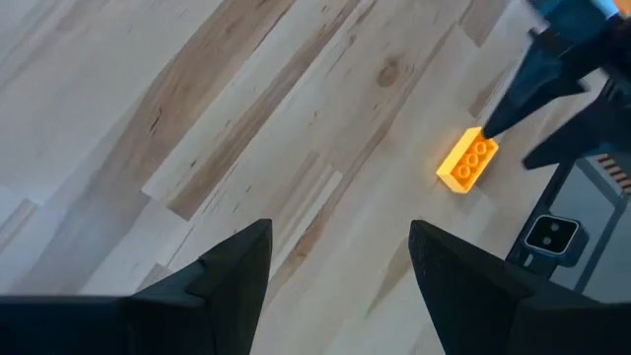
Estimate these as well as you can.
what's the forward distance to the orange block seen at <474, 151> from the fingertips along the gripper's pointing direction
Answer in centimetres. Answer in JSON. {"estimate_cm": 22.1}
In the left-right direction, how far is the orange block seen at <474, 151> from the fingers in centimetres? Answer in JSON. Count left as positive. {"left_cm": -15.0}
